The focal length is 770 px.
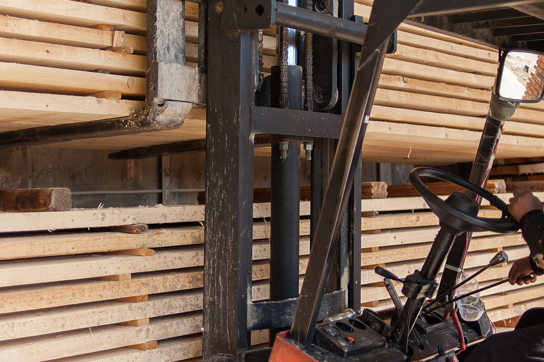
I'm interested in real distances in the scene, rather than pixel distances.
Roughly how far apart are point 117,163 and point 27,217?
7.66 feet

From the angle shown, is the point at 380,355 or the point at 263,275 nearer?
the point at 380,355

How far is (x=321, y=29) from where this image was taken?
10.6ft

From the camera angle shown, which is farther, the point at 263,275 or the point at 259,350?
the point at 263,275

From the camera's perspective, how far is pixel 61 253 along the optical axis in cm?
318

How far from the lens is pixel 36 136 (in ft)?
12.5

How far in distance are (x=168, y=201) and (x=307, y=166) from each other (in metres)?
1.37

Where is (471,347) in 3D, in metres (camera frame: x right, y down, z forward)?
(0.86, 0.71, 3.32)

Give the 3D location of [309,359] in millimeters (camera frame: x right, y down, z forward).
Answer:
(123, 571, 2505)

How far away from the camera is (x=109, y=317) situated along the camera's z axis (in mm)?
3294

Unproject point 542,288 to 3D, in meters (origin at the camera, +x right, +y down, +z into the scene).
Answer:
(2.19, 0.87, 6.20)

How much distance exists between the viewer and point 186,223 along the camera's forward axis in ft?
12.4

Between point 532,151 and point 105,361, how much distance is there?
12.5 feet

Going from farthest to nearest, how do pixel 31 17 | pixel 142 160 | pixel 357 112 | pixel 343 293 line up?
pixel 142 160
pixel 343 293
pixel 31 17
pixel 357 112

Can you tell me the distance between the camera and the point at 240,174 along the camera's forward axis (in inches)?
122

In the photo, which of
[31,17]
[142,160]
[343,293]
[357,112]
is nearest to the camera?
[357,112]

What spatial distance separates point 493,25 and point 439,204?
888 millimetres

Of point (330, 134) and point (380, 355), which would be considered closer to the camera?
point (380, 355)

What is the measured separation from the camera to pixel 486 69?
5.31 metres

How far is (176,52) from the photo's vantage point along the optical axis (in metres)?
3.25

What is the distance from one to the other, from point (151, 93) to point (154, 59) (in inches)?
5.8

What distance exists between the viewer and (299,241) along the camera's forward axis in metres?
3.75

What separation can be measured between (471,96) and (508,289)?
1629mm
